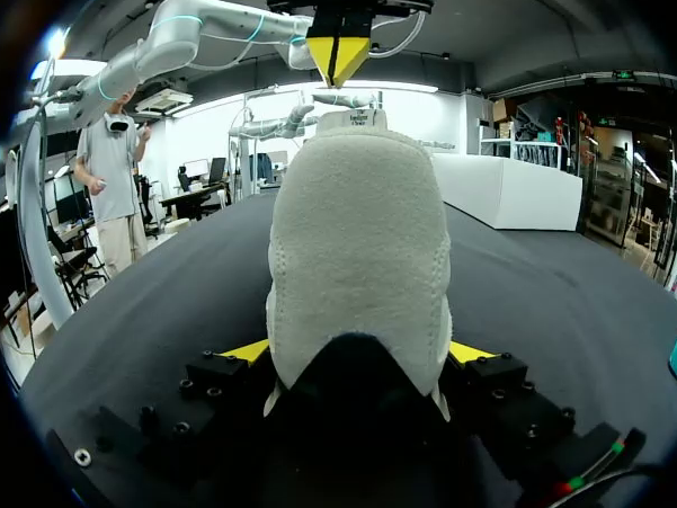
Give the 3D distance separating the point at (273, 71) and the point at (300, 206). (in inches)
Approx. 203.6 in

the point at (318, 215) or the point at (555, 255) nearer to camera
The point at (318, 215)

camera to the point at (300, 206) distance pls
(in inches)
Approx. 2.8 in

